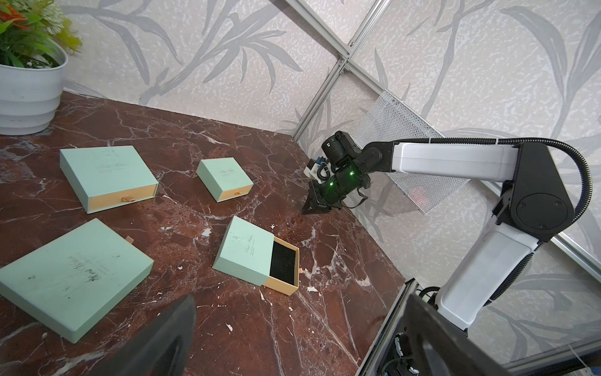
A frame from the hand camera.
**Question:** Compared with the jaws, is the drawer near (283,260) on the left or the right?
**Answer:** left

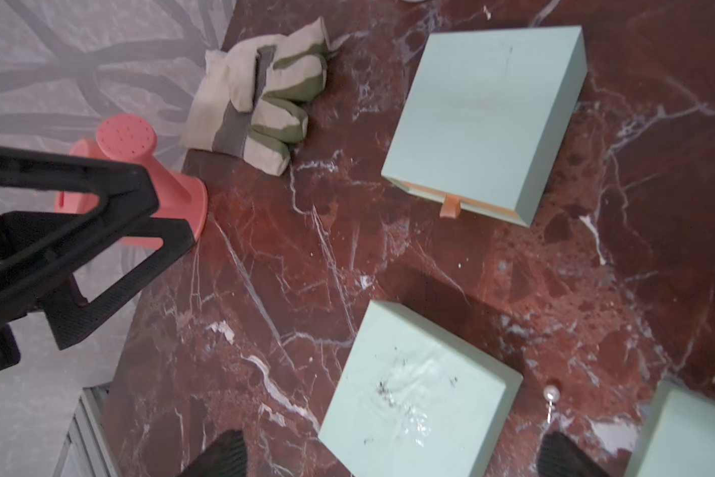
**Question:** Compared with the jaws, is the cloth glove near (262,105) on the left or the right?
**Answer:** left

